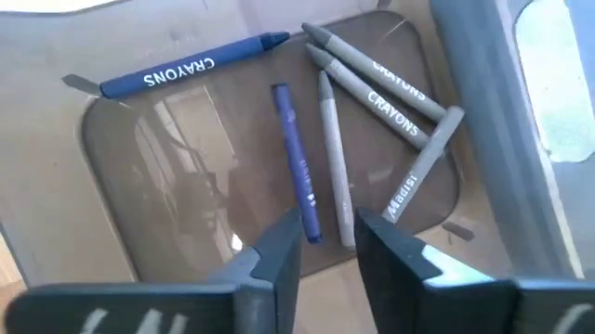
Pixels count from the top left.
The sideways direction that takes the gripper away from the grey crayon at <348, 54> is left.
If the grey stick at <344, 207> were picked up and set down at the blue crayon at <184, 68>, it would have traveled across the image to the left.
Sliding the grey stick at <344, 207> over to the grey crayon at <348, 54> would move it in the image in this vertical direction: up.
